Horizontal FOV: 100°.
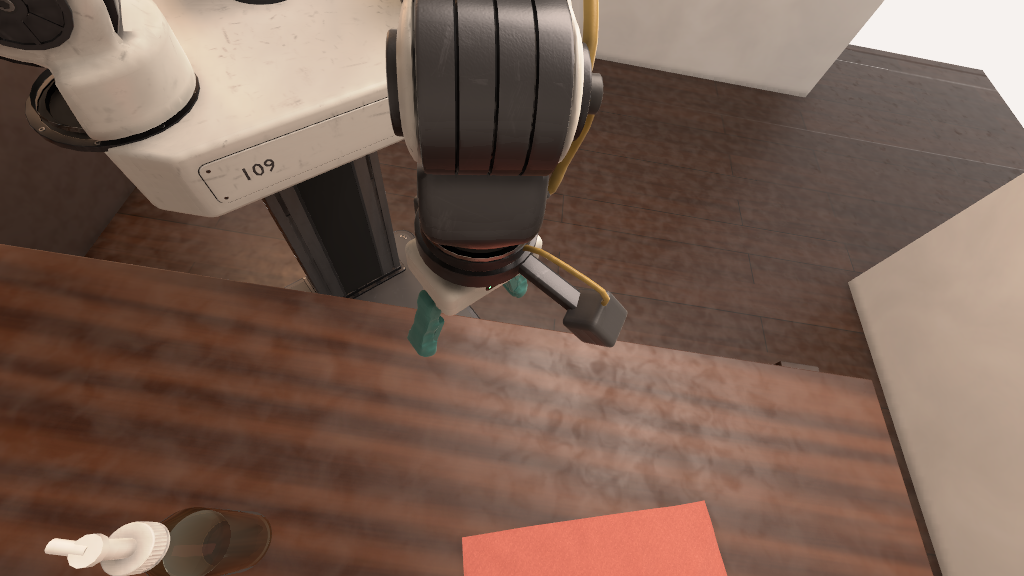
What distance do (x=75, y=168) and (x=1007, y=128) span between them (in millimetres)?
4225

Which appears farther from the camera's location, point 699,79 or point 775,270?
point 699,79

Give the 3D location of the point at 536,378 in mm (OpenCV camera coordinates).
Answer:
(33, 123, 581)

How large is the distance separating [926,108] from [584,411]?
3065 mm

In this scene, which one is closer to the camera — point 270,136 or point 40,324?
point 270,136

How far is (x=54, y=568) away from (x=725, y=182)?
7.064 ft

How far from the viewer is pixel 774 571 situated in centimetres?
50.2

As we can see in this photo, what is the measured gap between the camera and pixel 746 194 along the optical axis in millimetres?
1868

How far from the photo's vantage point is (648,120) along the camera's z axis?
80.06 inches

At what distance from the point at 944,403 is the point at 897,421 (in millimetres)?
164

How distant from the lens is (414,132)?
148 millimetres

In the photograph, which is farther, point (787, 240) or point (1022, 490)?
point (787, 240)

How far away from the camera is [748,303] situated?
158.8 centimetres

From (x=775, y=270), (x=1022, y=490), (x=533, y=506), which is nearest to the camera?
(x=533, y=506)

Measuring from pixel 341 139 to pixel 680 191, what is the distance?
5.484 feet

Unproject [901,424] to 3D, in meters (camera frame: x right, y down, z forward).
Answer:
(1.266, 0.444, 1.395)

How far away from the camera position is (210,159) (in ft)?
1.216

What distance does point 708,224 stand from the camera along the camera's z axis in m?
1.756

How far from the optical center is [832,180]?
1.982 m

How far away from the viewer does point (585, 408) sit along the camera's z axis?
0.569m

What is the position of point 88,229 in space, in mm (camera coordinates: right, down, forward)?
(-1349, -186, 1368)

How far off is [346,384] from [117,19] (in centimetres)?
40.2

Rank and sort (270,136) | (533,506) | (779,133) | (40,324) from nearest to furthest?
(270,136)
(533,506)
(40,324)
(779,133)
